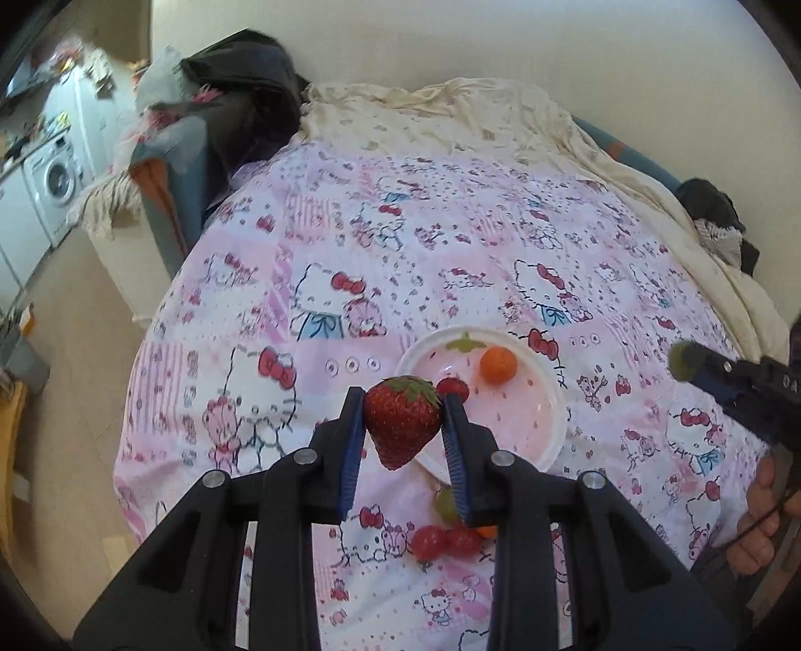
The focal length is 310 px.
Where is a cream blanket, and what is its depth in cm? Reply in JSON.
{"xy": [451, 115], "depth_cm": 111.3}
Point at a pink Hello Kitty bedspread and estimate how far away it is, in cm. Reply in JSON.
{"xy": [451, 251], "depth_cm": 48.7}
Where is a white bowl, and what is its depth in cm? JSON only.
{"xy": [551, 396], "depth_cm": 32.4}
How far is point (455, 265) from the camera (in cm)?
46.6
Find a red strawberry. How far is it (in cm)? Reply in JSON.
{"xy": [401, 426], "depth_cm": 10.3}
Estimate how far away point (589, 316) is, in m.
0.414
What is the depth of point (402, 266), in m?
0.444
